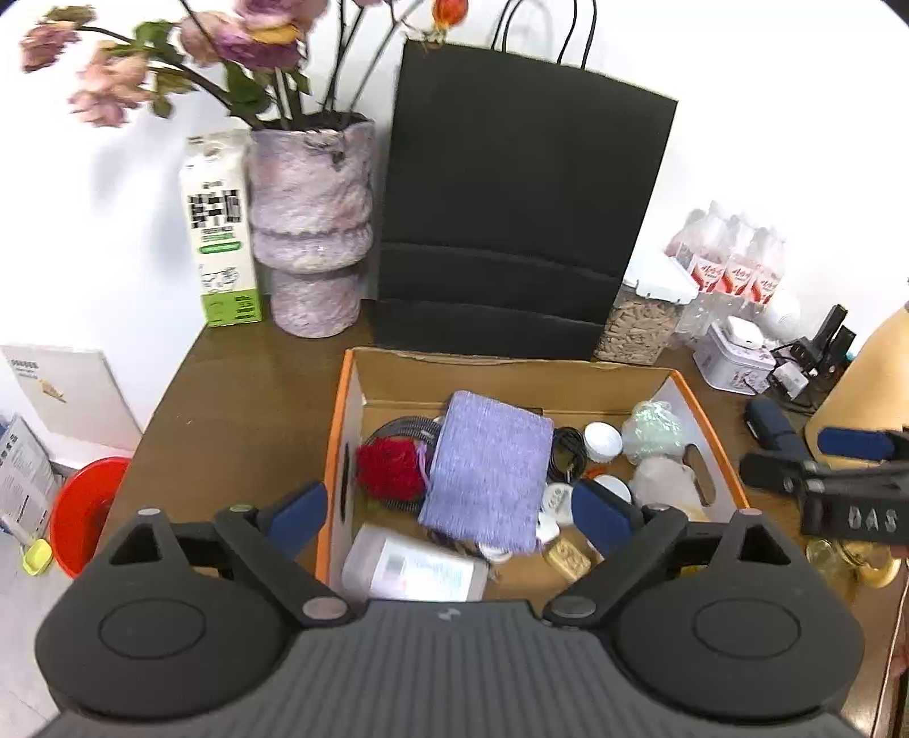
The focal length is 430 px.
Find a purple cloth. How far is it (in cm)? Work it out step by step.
Pixel: (487, 475)
Edges: (433, 458), (544, 484)
Size in the image = √((544 - 433)² + (484 - 458)²) = 114 px
Real size ≈ 9.4 cm
Distance = focal length × real size / size in the image = 430 × 9.4 / 114 = 35.5 cm
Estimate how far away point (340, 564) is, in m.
0.247
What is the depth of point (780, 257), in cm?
45.4
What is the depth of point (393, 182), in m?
0.353
